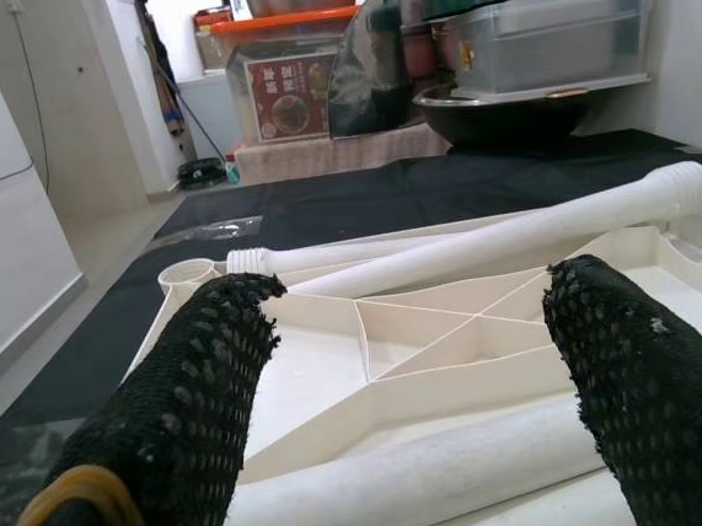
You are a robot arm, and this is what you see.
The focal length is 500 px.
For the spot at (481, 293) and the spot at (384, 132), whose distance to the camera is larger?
spot at (384, 132)
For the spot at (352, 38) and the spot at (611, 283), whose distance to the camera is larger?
spot at (352, 38)
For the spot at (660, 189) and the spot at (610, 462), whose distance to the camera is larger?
spot at (660, 189)
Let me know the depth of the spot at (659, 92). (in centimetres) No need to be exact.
79
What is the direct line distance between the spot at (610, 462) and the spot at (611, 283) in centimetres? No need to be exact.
3
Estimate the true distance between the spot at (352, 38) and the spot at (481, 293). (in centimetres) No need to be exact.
90
